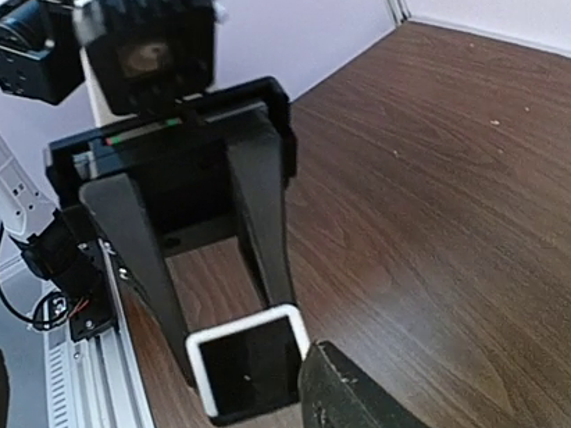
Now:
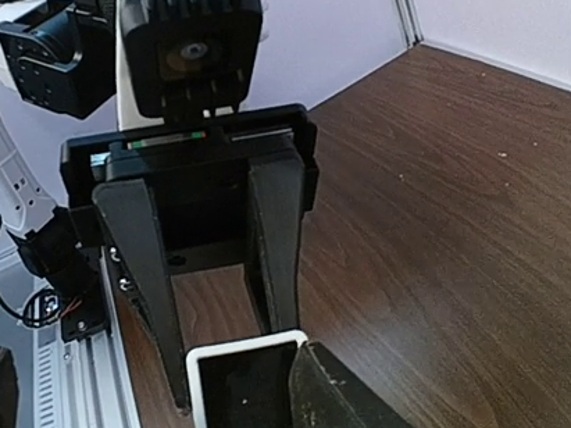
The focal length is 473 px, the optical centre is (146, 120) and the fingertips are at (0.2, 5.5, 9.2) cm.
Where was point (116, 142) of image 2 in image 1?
[95, 140]
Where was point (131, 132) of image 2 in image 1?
[108, 128]
